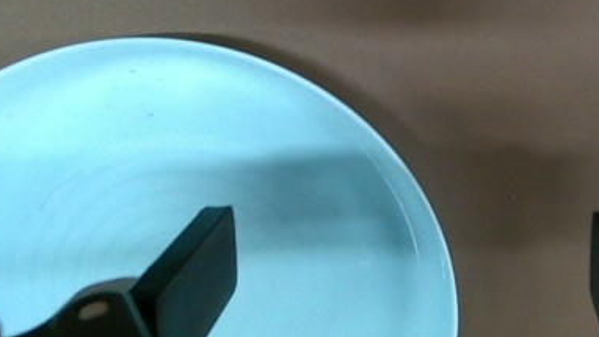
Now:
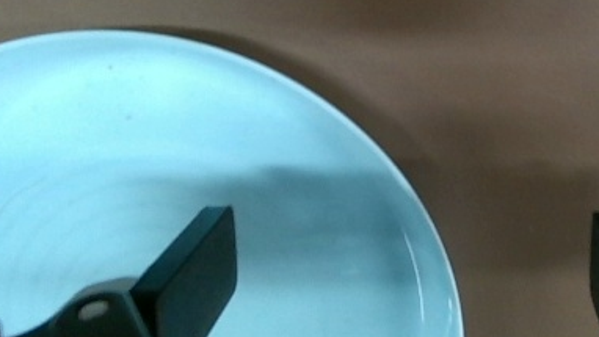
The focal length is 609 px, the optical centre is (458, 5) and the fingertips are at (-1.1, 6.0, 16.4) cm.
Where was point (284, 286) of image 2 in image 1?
[296, 254]
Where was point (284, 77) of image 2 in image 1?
[287, 71]
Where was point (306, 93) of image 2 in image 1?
[308, 84]
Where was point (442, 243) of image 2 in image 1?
[436, 217]
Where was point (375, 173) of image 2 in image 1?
[373, 153]
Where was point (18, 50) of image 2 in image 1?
[50, 61]
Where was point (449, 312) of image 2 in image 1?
[443, 282]
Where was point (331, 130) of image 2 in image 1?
[331, 117]
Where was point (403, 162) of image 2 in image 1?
[398, 143]
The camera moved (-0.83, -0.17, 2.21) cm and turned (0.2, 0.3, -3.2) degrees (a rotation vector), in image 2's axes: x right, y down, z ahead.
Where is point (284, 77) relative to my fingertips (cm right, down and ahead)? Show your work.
Match in image 1: (287, 71)
Lens distortion: small
With the camera's turn undone = (287, 71) rotated by (-0.2, -0.3, 3.2) degrees = (280, 63)
Disparity in y = 63 − 77 = -14 px
Pixels from centre = 63 − 5 = 58 px
Depth = (focal length × move down − pixels from centre × move ahead) / disparity = (609 × (-0.17) − 58 × 2.21) / (-14) = (-103.53 − 128.18) / (-14) = -231.71 / (-14) = 16.6 cm
Right of the camera = (x − centre x) × depth / focal length = (284 − 458) × 16.6 / 609 = -4.7 cm
Down from the camera = (y − centre y) × depth / focal length = (77 − 5) × 16.6 / 609 = 2.0 cm
From the fingertips = (right, down, depth) − fingertips = (-4.7, 2.0, 16.6) − (-1.1, 6.0, 16.4) = (-3.6, -4.0, 0.2) cm
Is that point where the fingertips would close? no
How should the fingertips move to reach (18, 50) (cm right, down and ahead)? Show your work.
Match in image 1: (50, 61)
Lens distortion: small
With the camera's turn undone = (50, 61) rotated by (-0.2, -0.3, 3.2) degrees = (43, 40)
Disparity in x = 43 − 18 = 25 px
Pixels from centre = 43 − 458 = -415 px
Depth = (focal length × move right − pixels from centre × move ahead) / disparity = (609 × (-0.83) − (-415) × 2.21) / 25 = (-505.47 − (-917.15)) / 25 = 411.68 / 25 = 16.5 cm
Right of the camera ≈ -12.1 cm
Down from the camera ≈ 1.2 cm
From the fingertips = (right, down, depth) − fingertips = (-12.1, 1.2, 16.5) − (-1.1, 6.0, 16.4) = (-11.0, -4.8, 0.1) cm
Is that point where the fingertips would close? no
